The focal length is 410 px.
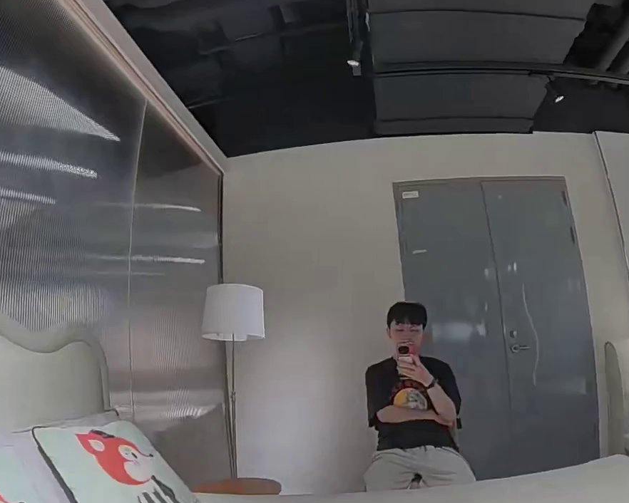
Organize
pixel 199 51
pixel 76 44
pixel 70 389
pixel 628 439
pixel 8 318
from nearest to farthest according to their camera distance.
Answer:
pixel 8 318 → pixel 70 389 → pixel 76 44 → pixel 628 439 → pixel 199 51

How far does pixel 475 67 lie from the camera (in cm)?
241.4

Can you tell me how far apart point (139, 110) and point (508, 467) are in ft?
11.07

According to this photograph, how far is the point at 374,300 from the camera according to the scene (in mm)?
2881

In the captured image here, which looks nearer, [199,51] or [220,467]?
[220,467]

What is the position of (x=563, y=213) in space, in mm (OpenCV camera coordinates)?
(1961, -378, 2837)

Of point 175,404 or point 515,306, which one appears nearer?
point 175,404

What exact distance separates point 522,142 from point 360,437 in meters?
2.71

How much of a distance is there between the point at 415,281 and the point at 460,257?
0.39 metres

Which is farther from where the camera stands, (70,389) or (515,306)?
(515,306)

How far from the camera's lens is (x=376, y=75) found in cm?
256.6

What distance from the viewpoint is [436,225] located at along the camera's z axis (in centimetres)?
297.3

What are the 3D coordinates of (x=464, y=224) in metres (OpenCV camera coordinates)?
(1.126, -0.234, 2.941)

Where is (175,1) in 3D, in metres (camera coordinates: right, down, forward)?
(-1.060, -1.890, 2.606)

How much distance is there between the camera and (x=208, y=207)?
120.74 inches

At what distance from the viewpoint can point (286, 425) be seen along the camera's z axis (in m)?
2.70

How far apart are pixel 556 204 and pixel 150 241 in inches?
115.32

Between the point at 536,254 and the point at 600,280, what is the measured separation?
58.1cm

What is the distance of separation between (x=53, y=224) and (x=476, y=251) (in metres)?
2.66

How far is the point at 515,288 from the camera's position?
2.74 metres

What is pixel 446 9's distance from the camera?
196.8cm

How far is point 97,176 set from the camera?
1.74 meters

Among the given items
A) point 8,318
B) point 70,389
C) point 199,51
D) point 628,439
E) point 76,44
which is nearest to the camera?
point 8,318
